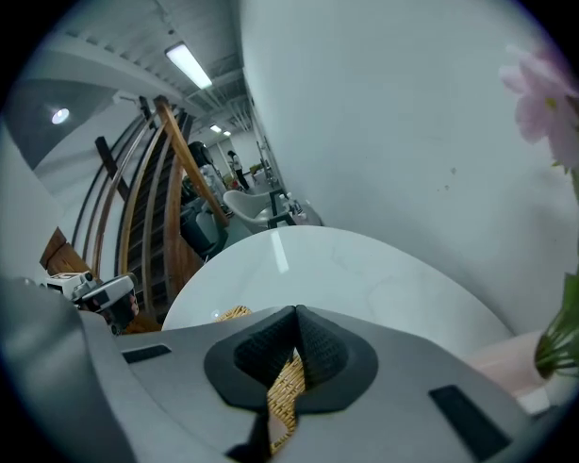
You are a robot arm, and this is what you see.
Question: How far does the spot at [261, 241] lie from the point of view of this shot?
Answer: about 40.9cm

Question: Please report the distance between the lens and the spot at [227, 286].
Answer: about 31.5cm

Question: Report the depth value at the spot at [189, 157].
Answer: about 182.1cm

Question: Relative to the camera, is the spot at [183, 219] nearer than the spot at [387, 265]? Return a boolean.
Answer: false

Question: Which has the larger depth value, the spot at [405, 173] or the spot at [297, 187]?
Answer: the spot at [297, 187]

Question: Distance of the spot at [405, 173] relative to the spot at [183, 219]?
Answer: about 198.9cm

